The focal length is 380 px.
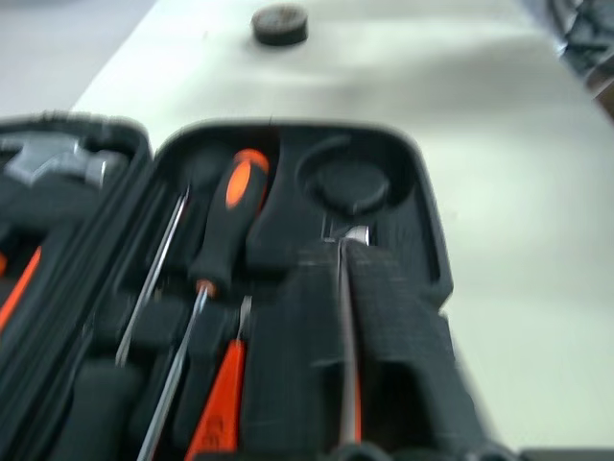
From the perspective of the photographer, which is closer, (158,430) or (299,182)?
(158,430)

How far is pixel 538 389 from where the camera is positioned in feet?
0.45

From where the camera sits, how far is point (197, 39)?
0.34m

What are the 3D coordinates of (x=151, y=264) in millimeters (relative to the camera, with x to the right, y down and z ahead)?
(-67, 14, 163)

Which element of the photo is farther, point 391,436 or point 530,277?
point 530,277

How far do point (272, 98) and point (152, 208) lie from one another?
140mm

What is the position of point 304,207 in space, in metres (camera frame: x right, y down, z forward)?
(-0.001, -0.011, 0.175)

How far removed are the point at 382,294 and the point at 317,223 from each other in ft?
0.32

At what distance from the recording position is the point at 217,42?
0.34m

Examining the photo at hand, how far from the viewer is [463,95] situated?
0.27m

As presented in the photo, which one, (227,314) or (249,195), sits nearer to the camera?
(227,314)

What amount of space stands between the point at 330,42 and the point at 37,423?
0.33 meters

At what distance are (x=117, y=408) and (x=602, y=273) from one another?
0.20 meters

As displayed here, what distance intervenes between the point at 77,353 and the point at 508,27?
40.2cm

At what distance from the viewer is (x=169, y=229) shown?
17.5cm

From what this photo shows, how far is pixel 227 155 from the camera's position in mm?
212

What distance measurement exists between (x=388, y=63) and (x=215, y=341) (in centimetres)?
26.1

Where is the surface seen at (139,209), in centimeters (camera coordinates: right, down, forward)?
(-7.8, -1.0, 17.6)

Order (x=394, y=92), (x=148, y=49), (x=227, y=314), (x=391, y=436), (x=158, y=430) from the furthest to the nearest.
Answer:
(x=148, y=49)
(x=394, y=92)
(x=227, y=314)
(x=158, y=430)
(x=391, y=436)

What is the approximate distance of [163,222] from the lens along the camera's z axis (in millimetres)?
180

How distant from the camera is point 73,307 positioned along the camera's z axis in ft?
0.46

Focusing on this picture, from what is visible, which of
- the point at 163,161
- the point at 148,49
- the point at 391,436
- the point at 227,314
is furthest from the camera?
the point at 148,49

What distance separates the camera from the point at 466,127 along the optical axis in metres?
0.24
